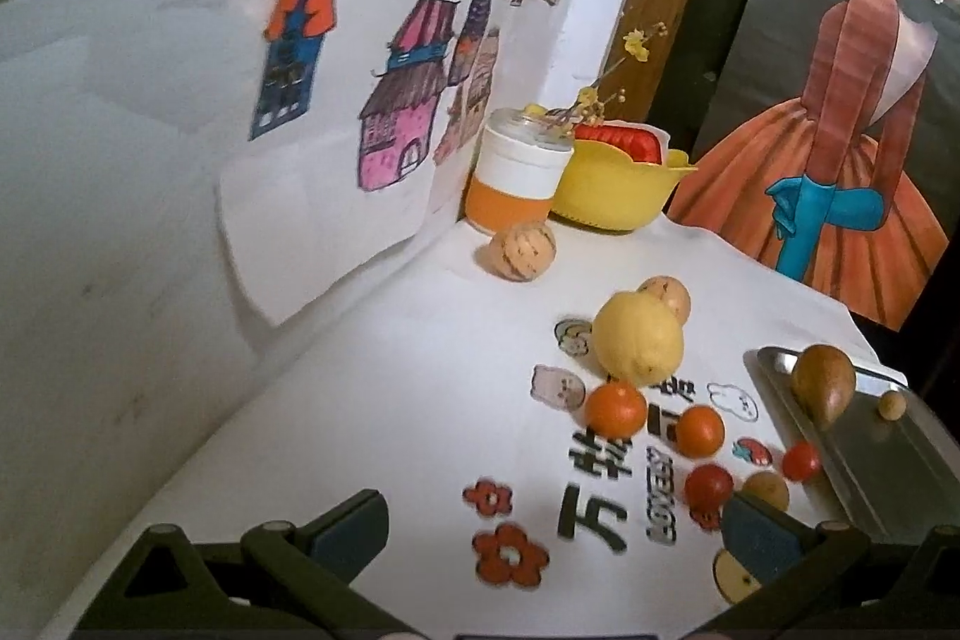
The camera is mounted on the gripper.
Prompt: From the viewpoint of someone looking back toward the camera, is the metal tray located at (901,478) on their left or right?
A. left
B. right
Response: A

Prompt: Does a band rising from the image's bottom edge touch the brown oval fruit located at (822,383) before it touches the small tan ball-shaped fruit located at (520,252)?
A. no
B. yes
Response: B

Prompt: Suppose the wrist-camera picture is spun 180 degrees. Of the brown oval fruit located at (822,383) or the small tan ball-shaped fruit located at (520,252), which ends up closer to the image's bottom?
A. the small tan ball-shaped fruit
B. the brown oval fruit
Response: A

Prompt: Printed on a clear overhead transparency and flipped over, which side of the yellow fruit located at (638,335) would the brown oval fruit located at (822,383) show up on, left or right?
A. left
B. right
Response: A

Prompt: Which way does the brown oval fruit located at (822,383) slide in the picture if it's pulled away from the small tan ball-shaped fruit located at (520,252), right or left?
A. left
B. right
Response: B

